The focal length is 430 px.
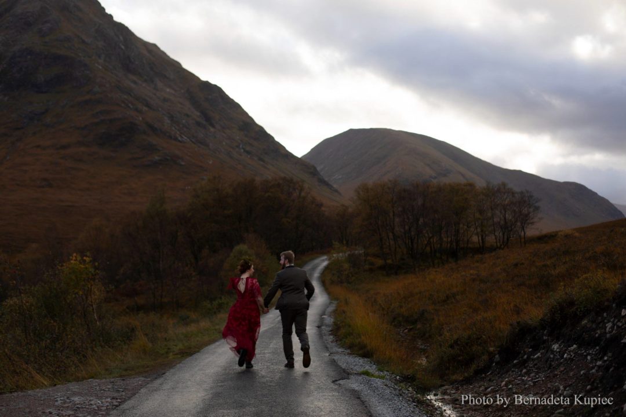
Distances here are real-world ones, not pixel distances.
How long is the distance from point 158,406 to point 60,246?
78693 mm

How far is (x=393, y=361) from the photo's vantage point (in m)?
11.0

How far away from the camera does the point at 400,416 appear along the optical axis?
639 centimetres

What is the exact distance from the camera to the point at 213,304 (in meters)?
41.2

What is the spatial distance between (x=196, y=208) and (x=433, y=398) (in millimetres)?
59726

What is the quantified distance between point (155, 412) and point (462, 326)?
9159mm

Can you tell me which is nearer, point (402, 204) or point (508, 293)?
point (508, 293)

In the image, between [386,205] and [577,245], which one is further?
[386,205]

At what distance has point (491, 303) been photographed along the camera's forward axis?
51.8ft

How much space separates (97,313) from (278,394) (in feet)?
81.6

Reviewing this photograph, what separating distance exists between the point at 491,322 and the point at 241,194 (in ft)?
192

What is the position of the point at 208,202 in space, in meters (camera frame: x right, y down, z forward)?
(-15.53, -0.82, 64.31)

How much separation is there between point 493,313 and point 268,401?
8546mm

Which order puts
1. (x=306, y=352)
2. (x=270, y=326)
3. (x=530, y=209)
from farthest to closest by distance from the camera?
1. (x=530, y=209)
2. (x=270, y=326)
3. (x=306, y=352)

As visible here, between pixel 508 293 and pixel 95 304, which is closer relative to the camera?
pixel 508 293

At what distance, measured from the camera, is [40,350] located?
1341 cm

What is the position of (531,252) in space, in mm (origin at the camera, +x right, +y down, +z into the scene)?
(12943, 2623, 25625)

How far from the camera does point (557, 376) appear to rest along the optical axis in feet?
22.3

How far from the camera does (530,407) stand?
6.40 m

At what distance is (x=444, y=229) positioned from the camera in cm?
6912

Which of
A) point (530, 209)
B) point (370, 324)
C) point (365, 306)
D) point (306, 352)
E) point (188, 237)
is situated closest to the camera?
point (306, 352)

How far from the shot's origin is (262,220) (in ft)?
227

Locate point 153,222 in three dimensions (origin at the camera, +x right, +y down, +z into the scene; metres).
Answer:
(-21.08, 1.88, 57.41)
